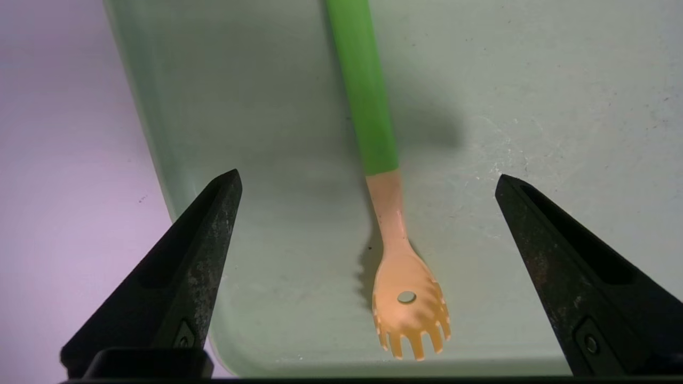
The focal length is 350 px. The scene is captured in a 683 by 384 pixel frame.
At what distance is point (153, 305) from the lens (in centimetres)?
6.9

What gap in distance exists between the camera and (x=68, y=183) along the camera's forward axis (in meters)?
0.163

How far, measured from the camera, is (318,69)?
0.449 feet

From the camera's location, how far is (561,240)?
89mm

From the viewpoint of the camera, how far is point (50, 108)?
5.85 inches

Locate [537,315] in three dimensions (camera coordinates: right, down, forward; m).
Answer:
(0.106, 0.065, 0.184)

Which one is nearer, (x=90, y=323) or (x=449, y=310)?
(x=90, y=323)

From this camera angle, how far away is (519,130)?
0.474ft

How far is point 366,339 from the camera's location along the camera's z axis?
0.637 feet

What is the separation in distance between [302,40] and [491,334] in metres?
0.179

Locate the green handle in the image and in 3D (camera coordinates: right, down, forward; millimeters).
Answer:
(365, 90), at (9, -38, 128)

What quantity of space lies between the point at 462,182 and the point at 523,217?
0.166 feet

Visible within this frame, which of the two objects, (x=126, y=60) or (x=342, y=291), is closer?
(x=126, y=60)

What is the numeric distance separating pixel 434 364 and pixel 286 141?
153mm

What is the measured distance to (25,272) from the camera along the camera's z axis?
0.185 metres

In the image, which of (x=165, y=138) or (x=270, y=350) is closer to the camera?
(x=165, y=138)

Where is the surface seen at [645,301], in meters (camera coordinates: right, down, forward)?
(0.063, 0.022, 0.071)

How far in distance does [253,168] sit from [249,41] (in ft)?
0.173
